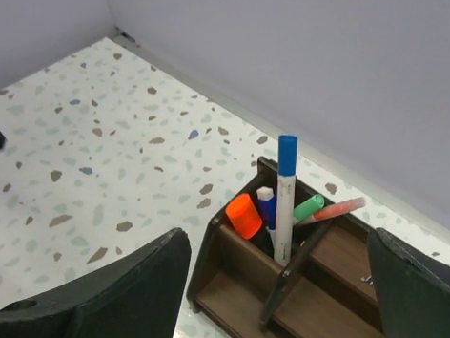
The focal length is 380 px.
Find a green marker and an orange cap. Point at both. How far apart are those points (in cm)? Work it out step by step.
Green marker: pixel (316, 202), depth ≈ 31.5 cm
Orange cap: pixel (246, 220), depth ≈ 32.3 cm
Gap in the image plane ≈ 6.1 cm
Depth gap = 32.3 − 31.5 = 0.8 cm
Total distance = √(gap in the image plane² + depth gap²) = √(6.1² + 0.8²) = 6.2 cm
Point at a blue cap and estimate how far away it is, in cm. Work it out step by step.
Pixel: (288, 142)
Opposite edges: (287, 135), (287, 176)
Size in the image = 176 − 135 = 41 px
Actual size ≈ 3.3 cm
Distance from the camera = focal length × actual size / size in the image = 380 × 3.3 / 41 = 30.6 cm
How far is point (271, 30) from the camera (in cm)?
49.2
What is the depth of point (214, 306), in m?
0.37
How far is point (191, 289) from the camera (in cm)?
36.2
